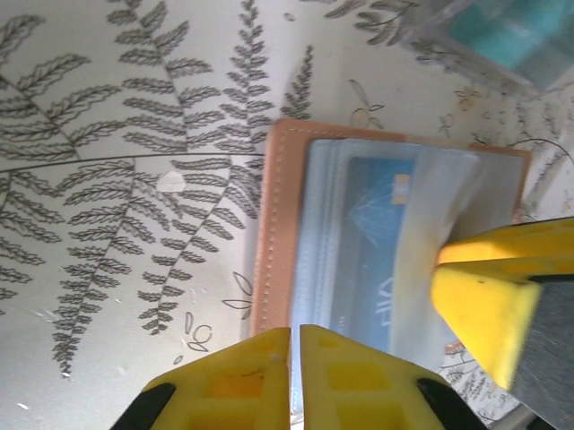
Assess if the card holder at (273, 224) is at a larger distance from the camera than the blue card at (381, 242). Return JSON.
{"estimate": false}
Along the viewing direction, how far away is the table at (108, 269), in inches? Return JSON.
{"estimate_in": 3.4}
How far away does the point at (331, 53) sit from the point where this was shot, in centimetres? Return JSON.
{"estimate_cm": 10.9}
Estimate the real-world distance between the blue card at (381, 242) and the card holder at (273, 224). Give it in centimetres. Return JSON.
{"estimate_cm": 4.8}
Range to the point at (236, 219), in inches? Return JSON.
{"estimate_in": 4.1}
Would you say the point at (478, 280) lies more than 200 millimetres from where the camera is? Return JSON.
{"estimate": false}
